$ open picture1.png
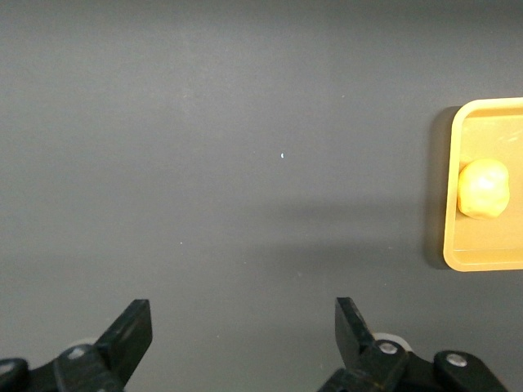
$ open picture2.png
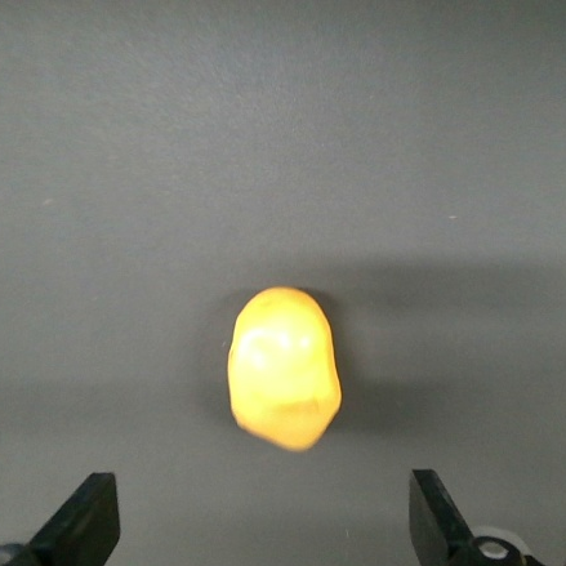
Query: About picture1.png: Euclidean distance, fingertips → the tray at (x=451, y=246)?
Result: 44.7 cm
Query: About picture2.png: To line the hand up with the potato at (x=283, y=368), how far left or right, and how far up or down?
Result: 0.3 cm right; 2.5 cm up
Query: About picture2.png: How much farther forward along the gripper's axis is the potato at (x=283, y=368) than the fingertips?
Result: 10.4 cm
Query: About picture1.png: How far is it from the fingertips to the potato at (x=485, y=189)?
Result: 43.5 cm
